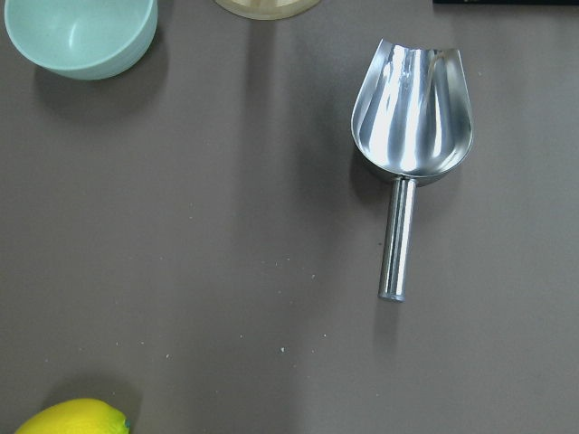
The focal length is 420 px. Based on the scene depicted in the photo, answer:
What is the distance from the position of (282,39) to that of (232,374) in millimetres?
312

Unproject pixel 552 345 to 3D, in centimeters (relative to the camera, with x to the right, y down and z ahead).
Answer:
(21.1, 10.5, 33.6)

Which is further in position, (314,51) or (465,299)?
(314,51)

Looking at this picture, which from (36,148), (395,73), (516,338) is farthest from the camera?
(36,148)

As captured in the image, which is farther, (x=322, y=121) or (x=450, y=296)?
(x=322, y=121)

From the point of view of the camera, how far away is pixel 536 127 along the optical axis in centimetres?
37.1

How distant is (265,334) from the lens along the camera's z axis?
13.88 inches

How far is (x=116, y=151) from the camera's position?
0.39 metres

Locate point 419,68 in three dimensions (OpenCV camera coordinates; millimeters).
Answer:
(115, -132, 374)

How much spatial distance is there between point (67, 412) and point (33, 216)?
0.18 m

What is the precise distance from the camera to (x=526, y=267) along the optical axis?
0.35 metres

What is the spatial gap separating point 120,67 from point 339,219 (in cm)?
24.0

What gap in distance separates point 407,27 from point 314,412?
1.170ft

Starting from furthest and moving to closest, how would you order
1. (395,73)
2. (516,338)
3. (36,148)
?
(36,148), (395,73), (516,338)

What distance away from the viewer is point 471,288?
1.144ft

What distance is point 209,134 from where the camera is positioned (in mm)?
391

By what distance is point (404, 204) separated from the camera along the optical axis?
31.7cm

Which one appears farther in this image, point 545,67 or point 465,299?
point 545,67

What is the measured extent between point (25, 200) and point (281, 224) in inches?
9.50

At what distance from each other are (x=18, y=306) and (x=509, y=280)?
426 millimetres

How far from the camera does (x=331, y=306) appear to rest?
353 millimetres

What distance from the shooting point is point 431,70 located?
37.1 cm

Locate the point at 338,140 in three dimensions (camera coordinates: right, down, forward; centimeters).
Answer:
(4.4, -6.9, 38.1)
